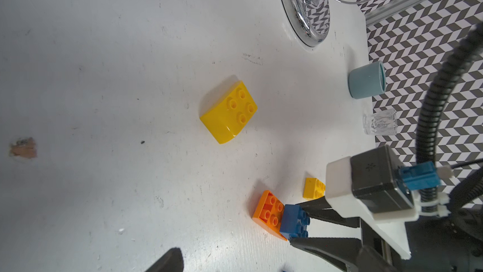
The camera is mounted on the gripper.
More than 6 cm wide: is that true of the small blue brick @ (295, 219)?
Nope.
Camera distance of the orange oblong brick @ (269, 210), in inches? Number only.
8.6
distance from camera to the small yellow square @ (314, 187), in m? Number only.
0.298
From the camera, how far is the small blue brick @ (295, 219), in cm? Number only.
21.9
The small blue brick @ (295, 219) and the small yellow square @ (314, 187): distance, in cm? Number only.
9.3
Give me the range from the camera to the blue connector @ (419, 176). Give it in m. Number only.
0.114
